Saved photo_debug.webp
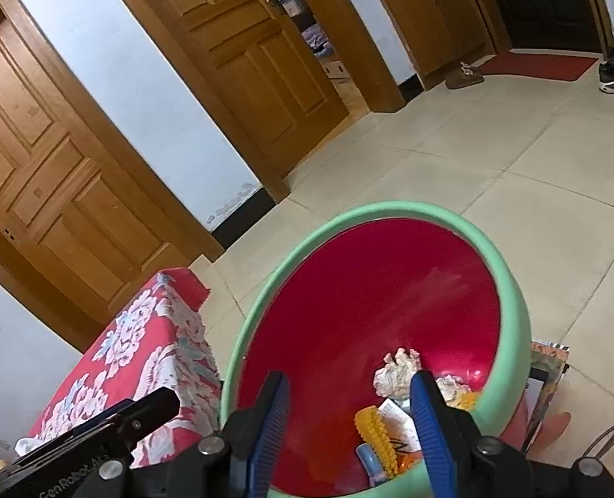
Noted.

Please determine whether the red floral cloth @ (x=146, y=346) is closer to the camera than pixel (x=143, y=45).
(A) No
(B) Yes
B
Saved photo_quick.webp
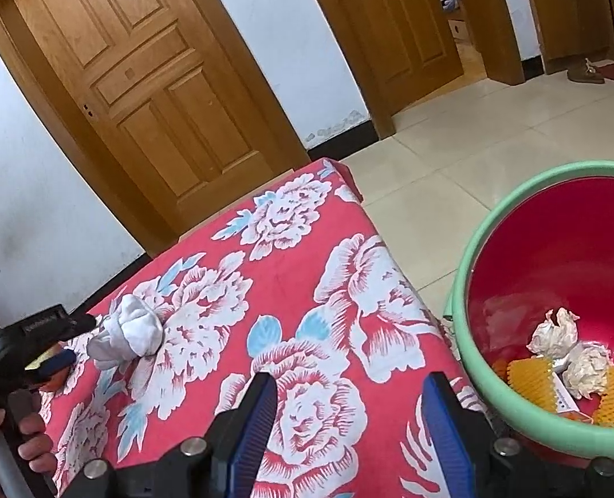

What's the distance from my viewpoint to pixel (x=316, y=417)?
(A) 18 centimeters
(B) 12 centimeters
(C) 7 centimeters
A
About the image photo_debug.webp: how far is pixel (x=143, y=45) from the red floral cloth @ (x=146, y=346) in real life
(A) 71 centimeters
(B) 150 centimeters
B
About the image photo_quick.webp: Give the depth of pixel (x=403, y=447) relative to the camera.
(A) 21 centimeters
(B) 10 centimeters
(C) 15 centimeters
C
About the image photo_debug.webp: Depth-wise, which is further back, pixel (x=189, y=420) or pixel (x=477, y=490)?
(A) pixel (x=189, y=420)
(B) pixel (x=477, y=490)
A
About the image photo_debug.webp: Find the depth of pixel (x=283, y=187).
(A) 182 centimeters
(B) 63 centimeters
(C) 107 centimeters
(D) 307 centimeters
A
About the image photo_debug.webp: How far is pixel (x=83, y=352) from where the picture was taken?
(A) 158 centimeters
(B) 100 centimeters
A
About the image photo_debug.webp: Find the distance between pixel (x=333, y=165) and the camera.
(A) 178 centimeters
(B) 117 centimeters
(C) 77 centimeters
A
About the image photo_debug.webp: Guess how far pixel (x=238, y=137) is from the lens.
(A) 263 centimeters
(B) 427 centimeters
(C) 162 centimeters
C
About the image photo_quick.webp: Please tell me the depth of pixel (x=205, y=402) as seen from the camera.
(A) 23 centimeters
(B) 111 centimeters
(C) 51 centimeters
A
